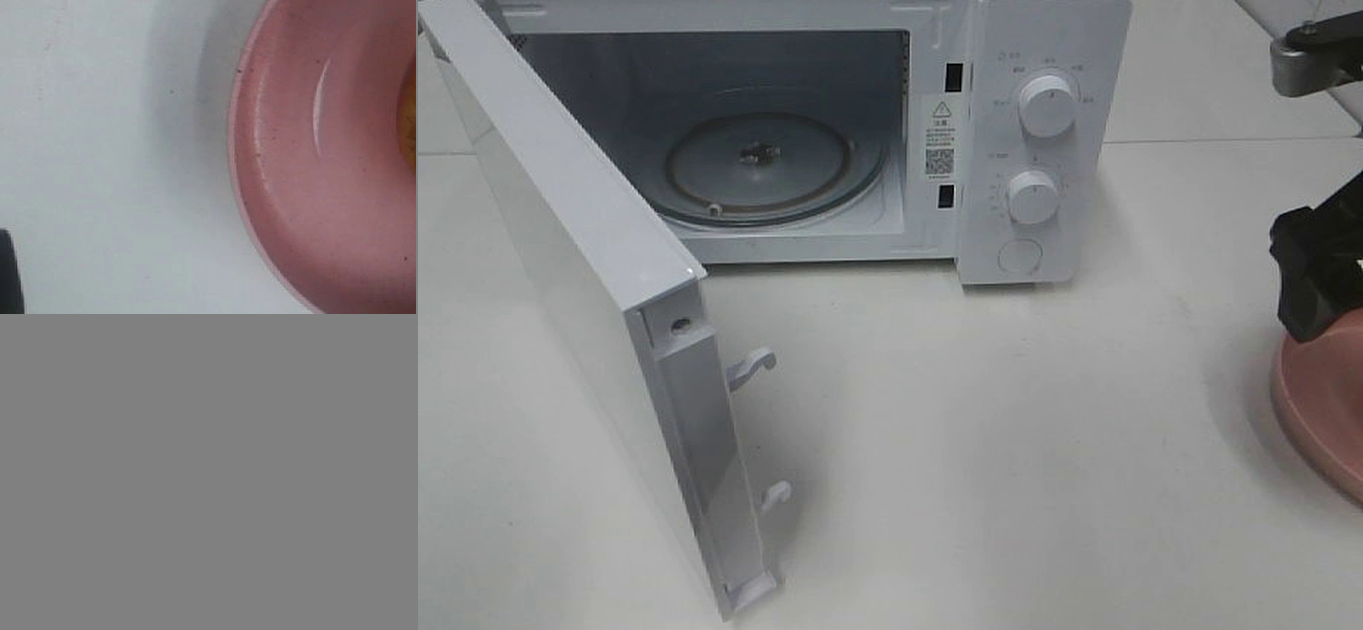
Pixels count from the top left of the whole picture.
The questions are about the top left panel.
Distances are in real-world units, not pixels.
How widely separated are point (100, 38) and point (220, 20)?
4.8 centimetres

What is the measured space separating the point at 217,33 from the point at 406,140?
9.2 cm

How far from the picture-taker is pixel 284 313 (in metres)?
0.285

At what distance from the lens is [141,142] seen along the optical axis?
25.4 centimetres

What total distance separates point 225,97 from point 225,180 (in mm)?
35

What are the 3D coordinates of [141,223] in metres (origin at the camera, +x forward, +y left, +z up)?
(0.263, 0.028, -0.028)

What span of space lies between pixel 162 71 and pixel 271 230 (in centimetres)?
8.2

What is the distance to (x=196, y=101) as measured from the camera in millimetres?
252

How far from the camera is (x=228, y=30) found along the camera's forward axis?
0.246m

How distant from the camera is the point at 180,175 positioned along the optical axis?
259mm

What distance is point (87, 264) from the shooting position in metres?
0.265

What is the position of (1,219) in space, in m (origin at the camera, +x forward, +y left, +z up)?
(0.259, 0.084, -0.025)

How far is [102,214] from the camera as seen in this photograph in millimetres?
260

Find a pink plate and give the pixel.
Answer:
(329, 176)

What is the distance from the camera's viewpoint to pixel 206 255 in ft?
0.887
